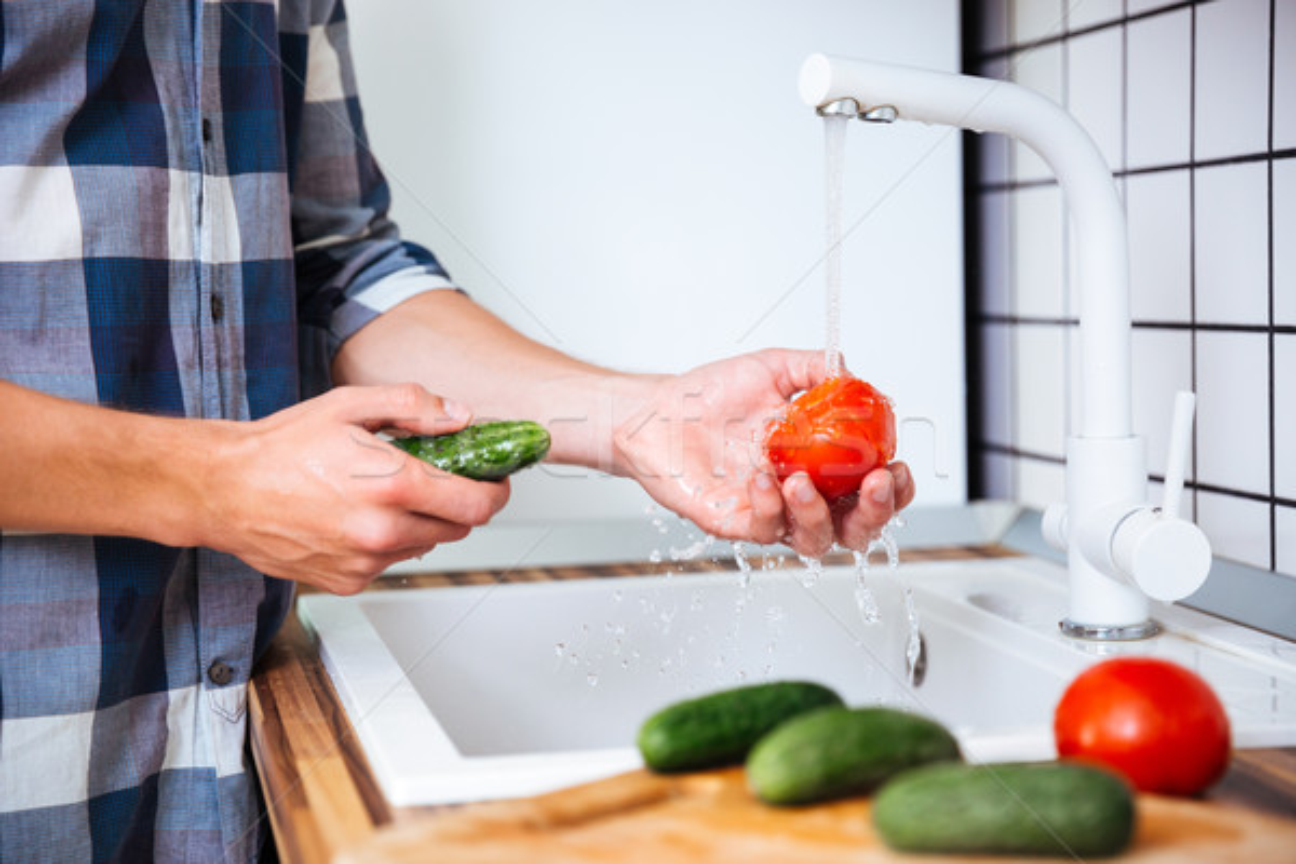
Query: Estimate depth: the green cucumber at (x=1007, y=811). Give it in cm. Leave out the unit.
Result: 79.5
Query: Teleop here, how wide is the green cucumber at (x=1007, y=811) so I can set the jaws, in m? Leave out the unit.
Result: 0.034
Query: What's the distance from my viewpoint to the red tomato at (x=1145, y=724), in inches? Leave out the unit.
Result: 34.4
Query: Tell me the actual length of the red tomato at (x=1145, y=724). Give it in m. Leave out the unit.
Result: 0.073
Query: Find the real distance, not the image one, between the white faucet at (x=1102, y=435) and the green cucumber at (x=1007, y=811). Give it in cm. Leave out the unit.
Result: 39.0
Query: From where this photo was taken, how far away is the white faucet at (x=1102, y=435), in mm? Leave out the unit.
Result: 1140
